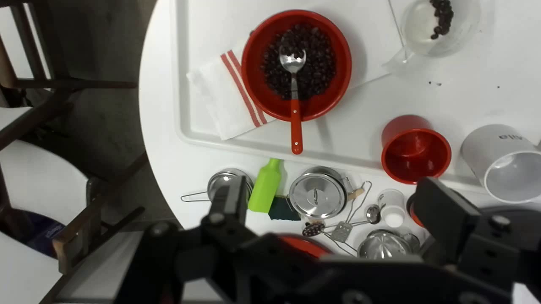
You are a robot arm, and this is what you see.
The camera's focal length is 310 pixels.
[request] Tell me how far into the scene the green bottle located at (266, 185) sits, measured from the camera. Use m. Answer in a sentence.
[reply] The z-distance from the camera to the green bottle located at (266, 185) is 0.597 m.
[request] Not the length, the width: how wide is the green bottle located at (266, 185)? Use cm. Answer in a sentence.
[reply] The green bottle located at (266, 185) is roughly 4.4 cm across.
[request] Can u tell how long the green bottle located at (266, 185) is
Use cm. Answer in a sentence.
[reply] The longest side of the green bottle located at (266, 185) is approximately 11.2 cm.
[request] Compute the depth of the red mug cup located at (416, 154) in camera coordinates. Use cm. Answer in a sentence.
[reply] From the viewpoint of this photo, the red mug cup located at (416, 154) is 51.8 cm away.
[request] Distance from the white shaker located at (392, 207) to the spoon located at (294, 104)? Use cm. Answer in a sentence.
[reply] The spoon located at (294, 104) and the white shaker located at (392, 207) sit about 24.5 cm from each other.
